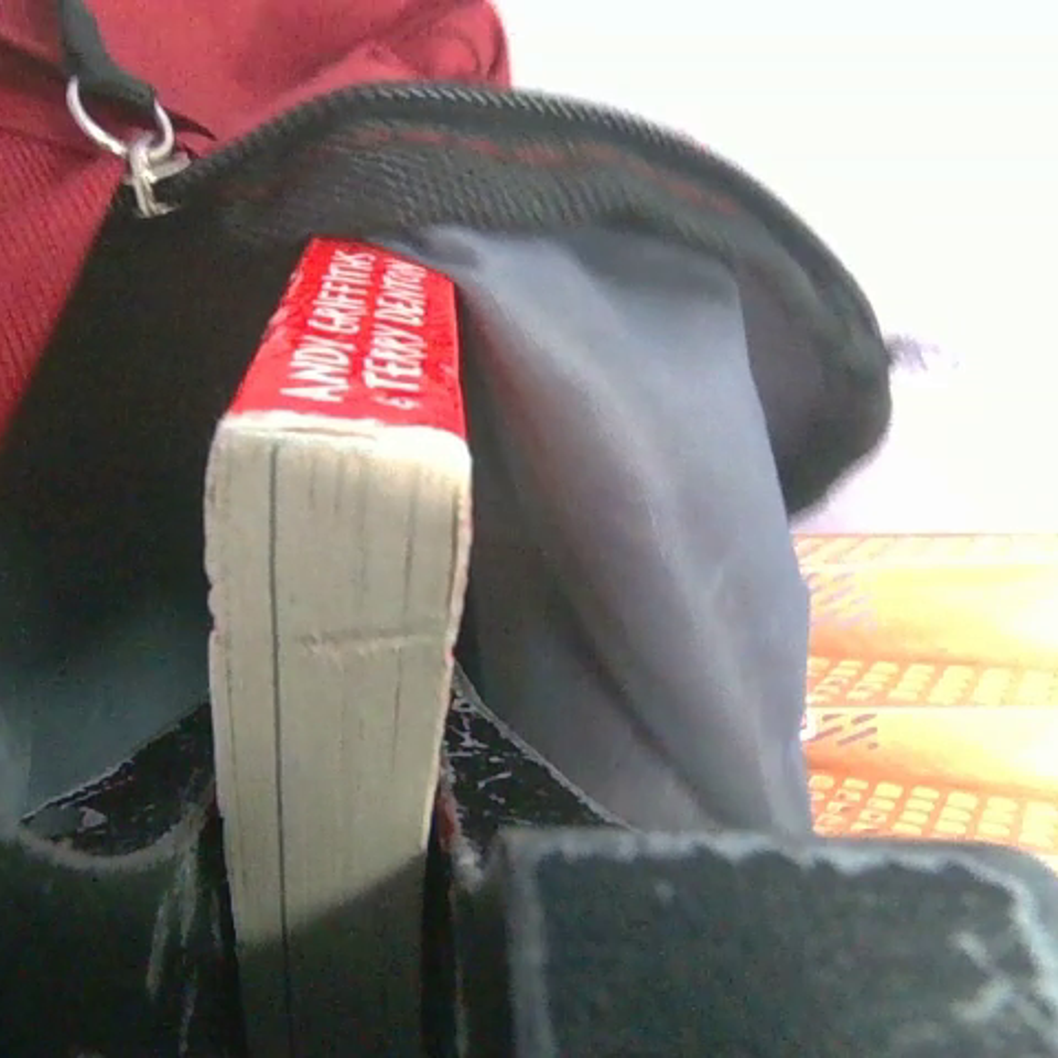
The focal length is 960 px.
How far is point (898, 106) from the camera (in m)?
0.43
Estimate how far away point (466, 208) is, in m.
0.11
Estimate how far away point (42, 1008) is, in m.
0.03
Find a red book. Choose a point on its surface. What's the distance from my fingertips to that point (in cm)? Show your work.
Where the fingertips would meet: pixel (359, 646), depth ≈ 14.9 cm
Red book: pixel (340, 468), depth ≈ 6.1 cm
Ahead = object depth - fingertip depth = 6.1 - 14.9 = -8.8 cm
Right of the fingertips ≈ 0.2 cm
Down from the fingertips ≈ -2.2 cm
Straight-line distance = √(ahead² + right² + down²) = √((-8.8)² + 0.2² + (-2.2)²) = 9.1 cm
